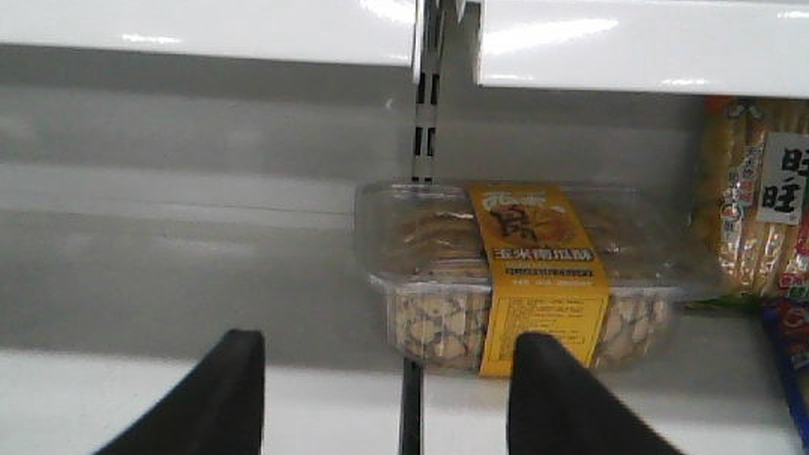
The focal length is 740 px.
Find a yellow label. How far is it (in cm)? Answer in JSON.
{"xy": [550, 283], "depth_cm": 46.0}
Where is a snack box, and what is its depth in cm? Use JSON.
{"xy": [419, 254], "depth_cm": 49.5}
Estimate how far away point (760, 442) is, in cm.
46.8
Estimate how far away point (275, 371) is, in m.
0.52
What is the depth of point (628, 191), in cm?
59.3
